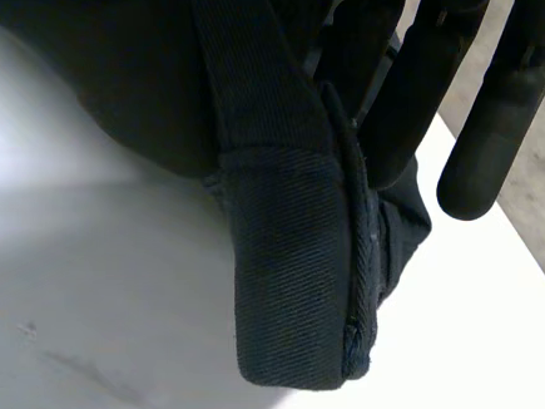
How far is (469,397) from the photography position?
0.348 m

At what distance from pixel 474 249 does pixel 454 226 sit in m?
0.030

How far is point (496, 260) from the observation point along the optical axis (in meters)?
0.474

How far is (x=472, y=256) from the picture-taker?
45.2 centimetres

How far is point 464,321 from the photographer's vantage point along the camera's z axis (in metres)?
0.391

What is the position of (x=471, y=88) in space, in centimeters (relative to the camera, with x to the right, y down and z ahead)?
(24.4, -14.2, 58.5)

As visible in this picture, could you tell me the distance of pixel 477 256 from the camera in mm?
458

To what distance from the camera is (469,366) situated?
0.366 m

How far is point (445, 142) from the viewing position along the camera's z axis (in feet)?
1.769

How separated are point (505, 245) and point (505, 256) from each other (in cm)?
1.6

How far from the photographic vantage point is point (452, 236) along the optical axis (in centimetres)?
45.1

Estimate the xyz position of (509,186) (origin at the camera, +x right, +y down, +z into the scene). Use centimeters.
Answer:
(27.5, -2.1, 55.3)

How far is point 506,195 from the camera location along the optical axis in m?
0.555

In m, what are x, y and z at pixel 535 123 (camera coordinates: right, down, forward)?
(0.294, -0.090, 0.528)
